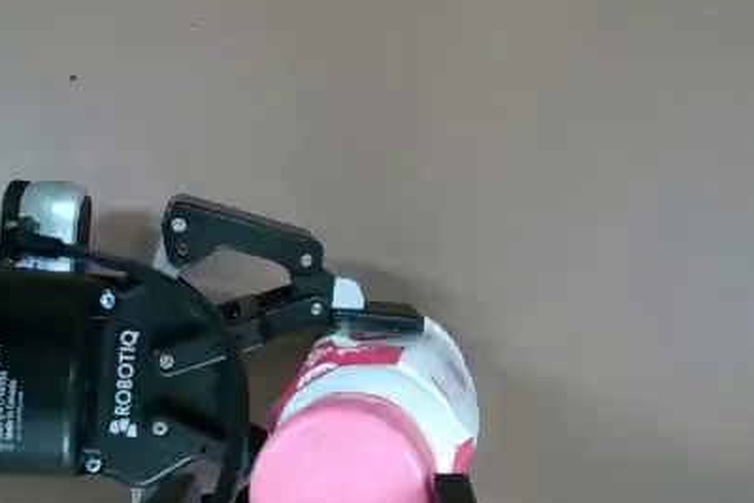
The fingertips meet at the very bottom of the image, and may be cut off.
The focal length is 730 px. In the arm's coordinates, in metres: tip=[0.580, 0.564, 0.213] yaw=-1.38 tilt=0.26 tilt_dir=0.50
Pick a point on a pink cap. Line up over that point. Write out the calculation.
Pink cap: at (342, 477)
Where the gripper would land: (321, 496)
Offset right in the image ≈ 0.005 m
Offset up in the image ≈ 0.004 m
Image right, in the arm's axes = (cos(yaw), sin(yaw)) = (cos(-1.38), sin(-1.38)) = (0.190, -0.982)
Image up, in the arm's axes = (-sin(yaw), cos(yaw)) = (0.982, 0.190)
Move = offset right × image right + offset up × image up = 0.005 × (0.190, -0.982) + 0.004 × (0.982, 0.190) = (0.005, -0.004) m
New position = tip + move = (0.580, 0.564) + (0.005, -0.004) = (0.585, 0.560) m
Distance to move = √(0.005² + (-0.004)²) = 0.006 m
Lined up already (within 0.02 m)? 0.006 < 0.02, so yes
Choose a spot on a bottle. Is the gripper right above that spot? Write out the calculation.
Bottle: at (376, 415)
Where the gripper would land: (321, 496)
Offset right in the image ≈ 0.012 m
Offset up in the image ≈ 0.017 m
Image right, in the arm's axes = (cos(yaw), sin(yaw)) = (cos(-1.38), sin(-1.38)) = (0.190, -0.982)
Image up, in the arm's axes = (-sin(yaw), cos(yaw)) = (0.982, 0.190)
Move = offset right × image right + offset up × image up = 0.012 × (0.190, -0.982) + 0.017 × (0.982, 0.190) = (0.019, -0.009) m
New position = tip + move = (0.580, 0.564) + (0.019, -0.009) = (0.599, 0.555) m
Distance to move = √(0.019² + (-0.009)²) = 0.021 m
Lined up (within 0.02 m)? 0.021 ≥ 0.02, so no
